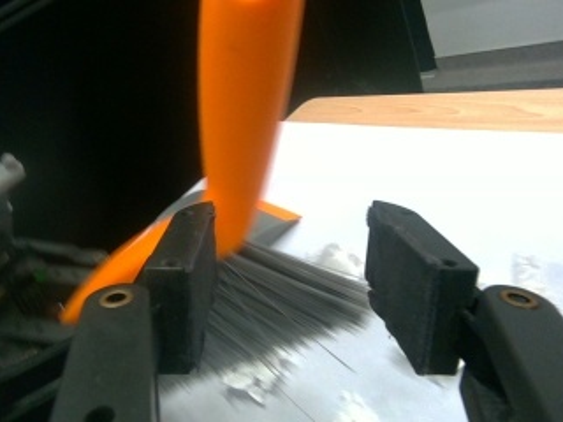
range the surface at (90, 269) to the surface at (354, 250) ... 20.2 cm
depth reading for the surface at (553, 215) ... 27.4 cm
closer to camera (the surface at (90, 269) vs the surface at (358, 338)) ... the surface at (90, 269)
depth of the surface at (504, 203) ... 30.0 cm
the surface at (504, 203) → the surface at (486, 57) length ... 171.7 cm
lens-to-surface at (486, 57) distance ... 171.0 cm
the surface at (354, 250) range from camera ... 31.9 cm
